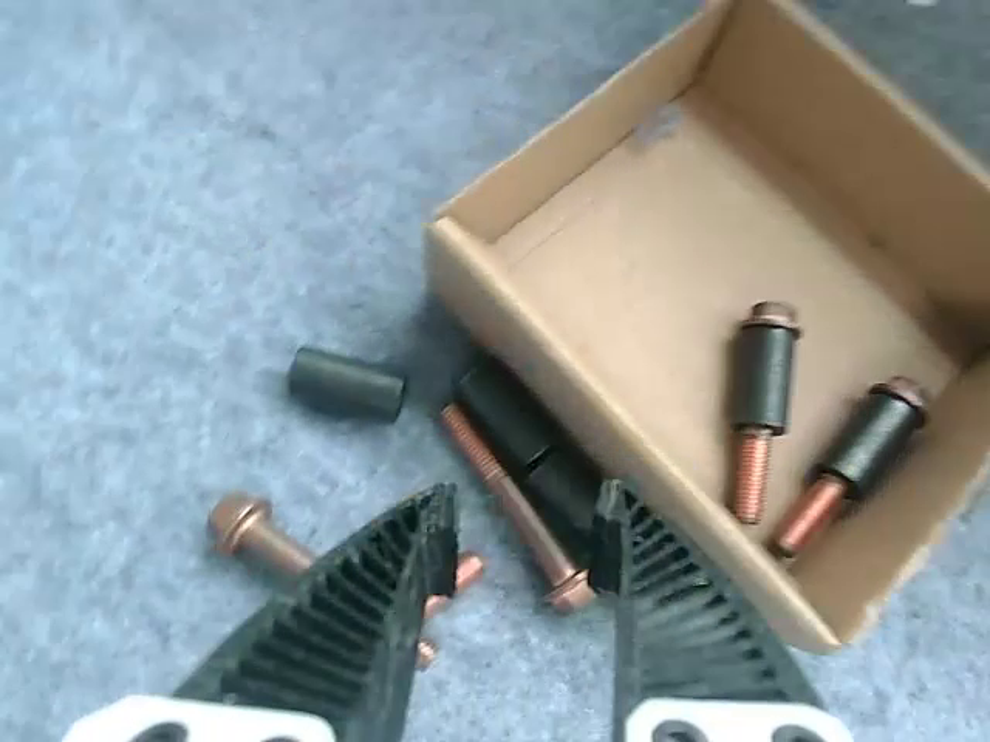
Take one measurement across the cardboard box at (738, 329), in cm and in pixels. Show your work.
True size ≈ 15.3 cm
Endpoints: (606, 468), (932, 125)
Size in the image = √((932 - 606)² + (468 - 125)²) = 473 px
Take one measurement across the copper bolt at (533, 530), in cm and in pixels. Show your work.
True size ≈ 6.1 cm
Endpoints: (477, 433), (579, 608)
Size in the image = √((579 - 477)² + (608 - 433)²) = 203 px
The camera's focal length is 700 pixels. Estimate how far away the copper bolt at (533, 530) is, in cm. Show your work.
Depth = focal length · true size / size in the image = 700 · 6.1 / 203 = 21.0 cm
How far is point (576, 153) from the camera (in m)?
0.24
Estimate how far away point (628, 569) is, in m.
0.10
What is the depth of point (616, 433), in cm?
18.6
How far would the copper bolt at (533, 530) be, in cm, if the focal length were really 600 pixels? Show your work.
Depth = focal length · true size / size in the image = 600 · 6.1 / 203 = 18.0 cm
